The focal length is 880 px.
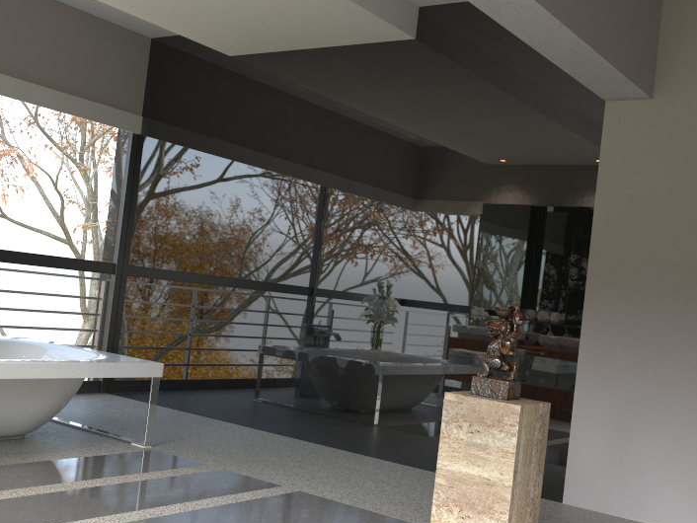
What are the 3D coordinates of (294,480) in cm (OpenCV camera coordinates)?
(-29, 119, 476)

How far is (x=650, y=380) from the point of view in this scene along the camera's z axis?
4.73 m

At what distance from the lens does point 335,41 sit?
6131 millimetres

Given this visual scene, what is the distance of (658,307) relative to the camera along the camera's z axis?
474cm

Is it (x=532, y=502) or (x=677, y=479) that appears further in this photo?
(x=677, y=479)

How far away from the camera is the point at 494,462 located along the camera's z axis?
3291 mm

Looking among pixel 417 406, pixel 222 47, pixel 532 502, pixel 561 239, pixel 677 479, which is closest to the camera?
pixel 532 502

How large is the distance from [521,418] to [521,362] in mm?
1938

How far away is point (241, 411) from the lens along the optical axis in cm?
641

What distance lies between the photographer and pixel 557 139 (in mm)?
5181

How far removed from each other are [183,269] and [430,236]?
2251mm

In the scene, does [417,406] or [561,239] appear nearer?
[561,239]

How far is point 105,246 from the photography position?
451 inches

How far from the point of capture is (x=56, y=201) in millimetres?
8665

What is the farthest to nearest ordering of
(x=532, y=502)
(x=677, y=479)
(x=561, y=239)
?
(x=561, y=239) → (x=677, y=479) → (x=532, y=502)

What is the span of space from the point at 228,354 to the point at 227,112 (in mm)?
1872

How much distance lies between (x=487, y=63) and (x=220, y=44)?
7.00ft

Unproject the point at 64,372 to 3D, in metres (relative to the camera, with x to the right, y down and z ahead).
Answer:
(-1.52, 0.59, 4.68)

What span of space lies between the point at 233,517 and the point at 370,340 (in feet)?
7.05

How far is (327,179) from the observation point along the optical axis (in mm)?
6162

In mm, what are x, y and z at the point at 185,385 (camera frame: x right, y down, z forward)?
(-1264, 959, 6774)

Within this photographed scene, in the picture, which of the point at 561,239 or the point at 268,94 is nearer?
the point at 561,239

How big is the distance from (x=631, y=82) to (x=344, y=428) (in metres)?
2.86
